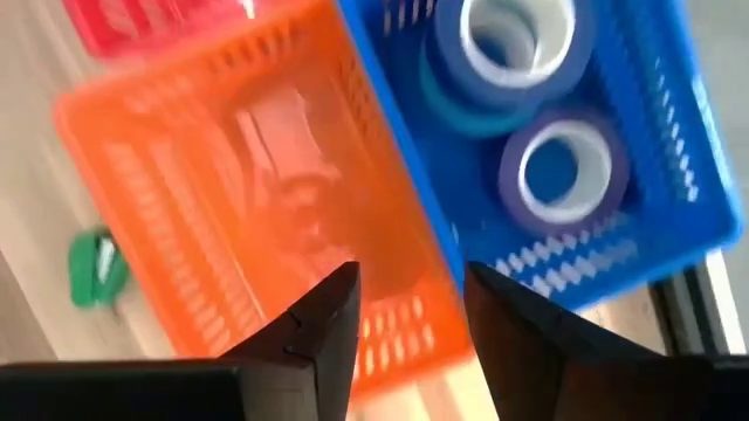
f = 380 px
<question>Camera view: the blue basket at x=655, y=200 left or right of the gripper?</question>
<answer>Right</answer>
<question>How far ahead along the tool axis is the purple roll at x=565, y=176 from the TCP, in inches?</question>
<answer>Around 3.6 inches</answer>
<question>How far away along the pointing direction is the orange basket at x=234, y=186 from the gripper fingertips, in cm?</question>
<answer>Around 8.9 centimetres</answer>
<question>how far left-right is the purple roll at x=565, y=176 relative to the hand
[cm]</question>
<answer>8.4 centimetres to the right</answer>
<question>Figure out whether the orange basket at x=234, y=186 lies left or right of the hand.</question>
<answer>Left</answer>
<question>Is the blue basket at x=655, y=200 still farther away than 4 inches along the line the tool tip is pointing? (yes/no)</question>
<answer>No</answer>
